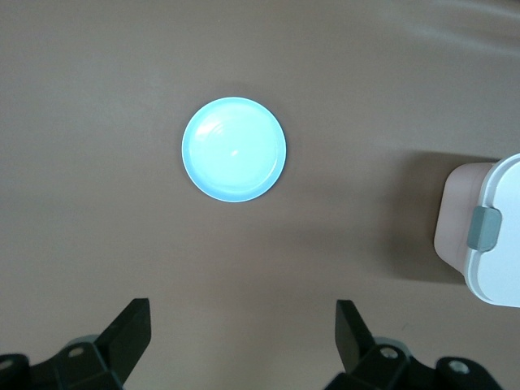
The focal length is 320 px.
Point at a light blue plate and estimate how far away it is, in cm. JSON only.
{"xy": [233, 141], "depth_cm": 57.2}
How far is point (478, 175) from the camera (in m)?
0.497
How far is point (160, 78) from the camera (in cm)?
55.5
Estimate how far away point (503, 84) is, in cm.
57.9
